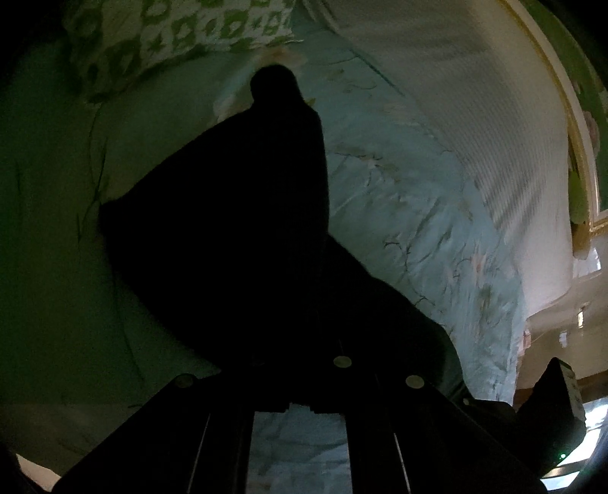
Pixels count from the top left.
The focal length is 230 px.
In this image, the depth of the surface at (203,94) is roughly 0.19 metres.
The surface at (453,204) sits 0.37 metres from the camera.
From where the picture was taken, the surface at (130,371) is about 0.12 metres away.
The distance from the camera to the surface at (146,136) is 0.16 metres.
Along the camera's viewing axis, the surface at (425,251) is 0.33 metres out.
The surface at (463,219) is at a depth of 0.39 metres.
